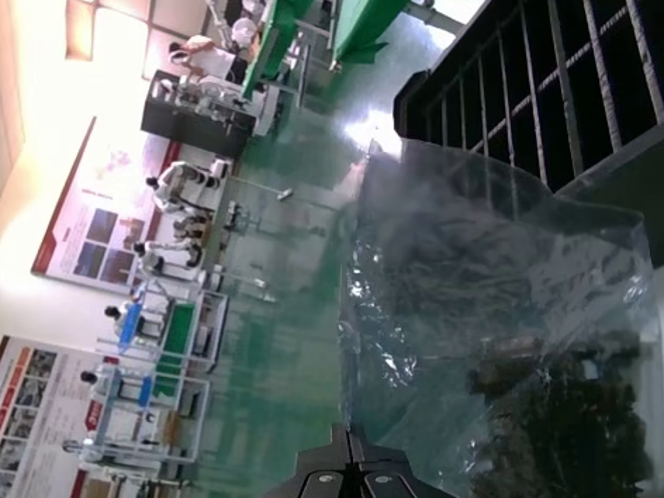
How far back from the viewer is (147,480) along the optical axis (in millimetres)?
6065

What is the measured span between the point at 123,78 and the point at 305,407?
24.063 feet

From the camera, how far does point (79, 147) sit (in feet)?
27.230

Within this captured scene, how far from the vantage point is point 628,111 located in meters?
0.441

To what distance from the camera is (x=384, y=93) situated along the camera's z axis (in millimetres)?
3709

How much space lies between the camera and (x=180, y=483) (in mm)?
6291

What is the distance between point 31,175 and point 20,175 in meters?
0.147

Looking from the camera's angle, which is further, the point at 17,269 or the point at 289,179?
the point at 17,269

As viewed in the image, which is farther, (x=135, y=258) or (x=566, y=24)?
(x=135, y=258)

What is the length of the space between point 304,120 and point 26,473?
5513 mm

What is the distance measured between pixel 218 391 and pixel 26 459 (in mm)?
2760

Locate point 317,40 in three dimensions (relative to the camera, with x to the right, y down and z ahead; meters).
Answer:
(-0.175, -2.455, 6.435)

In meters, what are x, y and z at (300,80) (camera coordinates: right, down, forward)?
(-0.372, -1.968, 6.426)

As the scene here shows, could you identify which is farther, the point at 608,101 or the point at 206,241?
the point at 206,241

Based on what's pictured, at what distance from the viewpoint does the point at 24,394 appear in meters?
7.027

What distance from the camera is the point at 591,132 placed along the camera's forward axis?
476mm

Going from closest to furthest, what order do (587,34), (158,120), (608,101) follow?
1. (608,101)
2. (587,34)
3. (158,120)

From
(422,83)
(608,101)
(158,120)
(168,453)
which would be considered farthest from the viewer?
(158,120)

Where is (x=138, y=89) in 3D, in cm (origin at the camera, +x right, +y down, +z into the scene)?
(-315.3, -260.3, 889.5)

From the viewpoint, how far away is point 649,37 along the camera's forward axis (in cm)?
41.6

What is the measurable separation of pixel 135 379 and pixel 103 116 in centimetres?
434.3

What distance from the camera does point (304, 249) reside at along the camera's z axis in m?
4.553

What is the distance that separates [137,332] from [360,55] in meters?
5.450
